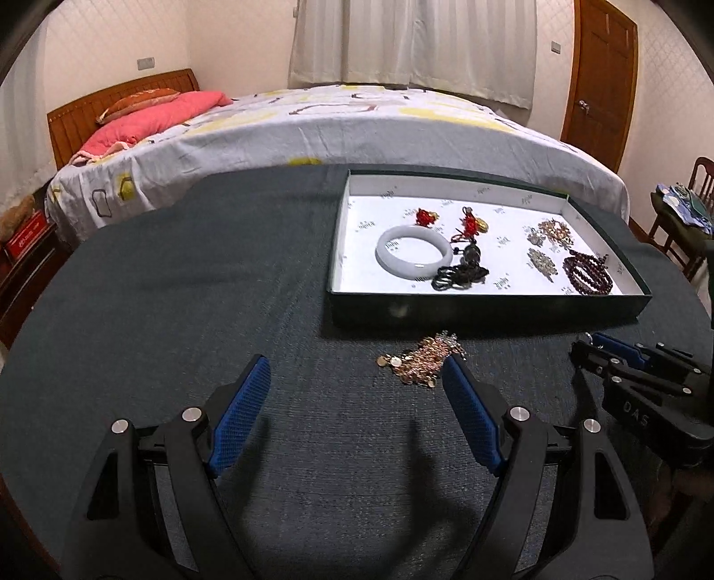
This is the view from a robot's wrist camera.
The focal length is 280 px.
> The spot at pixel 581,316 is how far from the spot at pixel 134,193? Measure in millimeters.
approx 931 millimetres
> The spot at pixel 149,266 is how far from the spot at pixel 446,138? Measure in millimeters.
approx 531 millimetres
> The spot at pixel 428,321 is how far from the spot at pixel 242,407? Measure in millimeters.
approx 132 millimetres
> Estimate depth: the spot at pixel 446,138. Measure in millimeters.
Maybe 459 millimetres.
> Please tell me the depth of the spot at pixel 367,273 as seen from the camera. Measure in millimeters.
The depth is 228 millimetres.
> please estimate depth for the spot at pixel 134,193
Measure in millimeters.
The depth is 541 millimetres.
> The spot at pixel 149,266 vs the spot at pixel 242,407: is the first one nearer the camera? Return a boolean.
False
